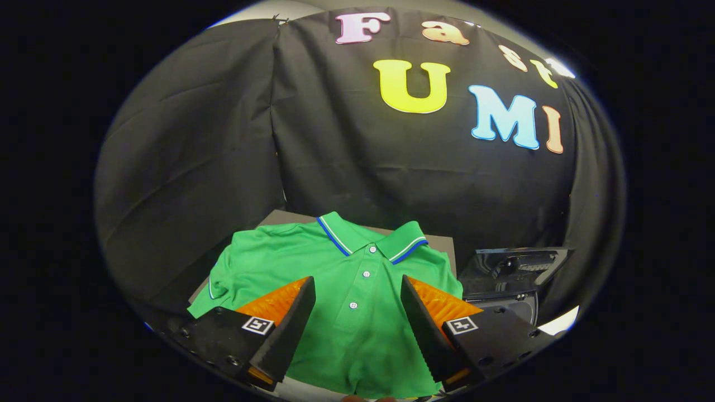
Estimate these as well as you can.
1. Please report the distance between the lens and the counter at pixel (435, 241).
approx. 30.4 cm
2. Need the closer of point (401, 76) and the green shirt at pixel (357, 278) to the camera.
the green shirt at pixel (357, 278)
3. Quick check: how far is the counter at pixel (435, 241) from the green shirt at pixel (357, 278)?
approx. 16.8 cm
